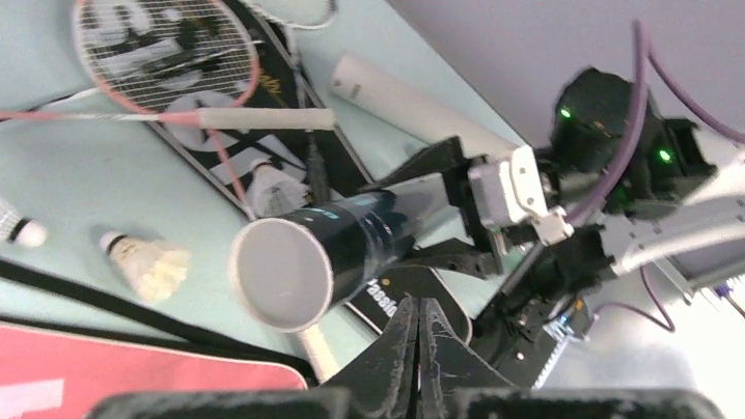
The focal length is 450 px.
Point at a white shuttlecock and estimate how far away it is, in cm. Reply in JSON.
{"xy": [150, 261], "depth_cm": 44.9}
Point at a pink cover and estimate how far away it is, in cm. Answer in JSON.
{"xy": [50, 370], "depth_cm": 40.3}
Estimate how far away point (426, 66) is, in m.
0.82
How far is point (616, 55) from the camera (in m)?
0.74
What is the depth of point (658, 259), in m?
0.87
